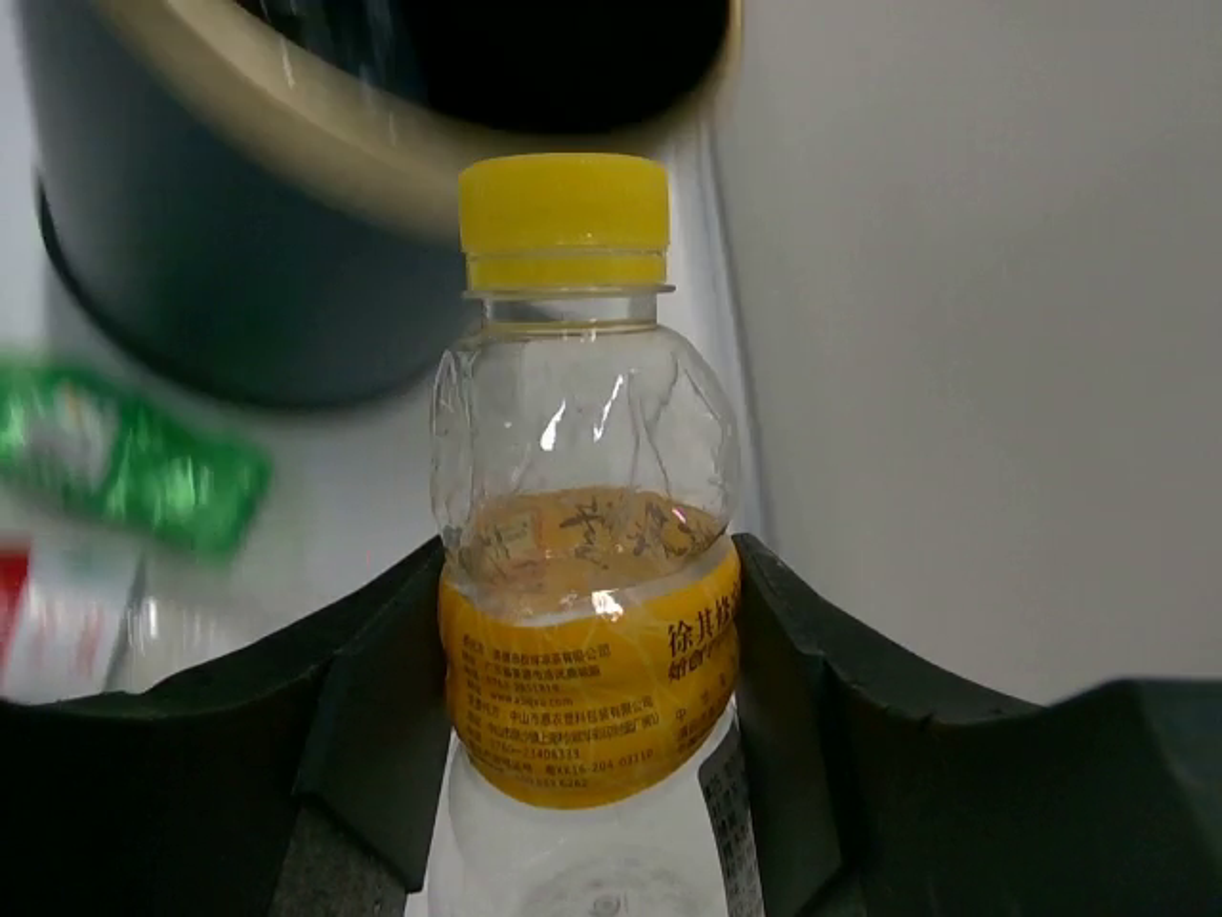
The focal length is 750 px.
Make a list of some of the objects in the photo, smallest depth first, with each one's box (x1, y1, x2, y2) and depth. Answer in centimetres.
1. red and white box: [0, 543, 141, 703], 30.0 cm
2. green crumpled packet: [0, 355, 271, 560], 30.9 cm

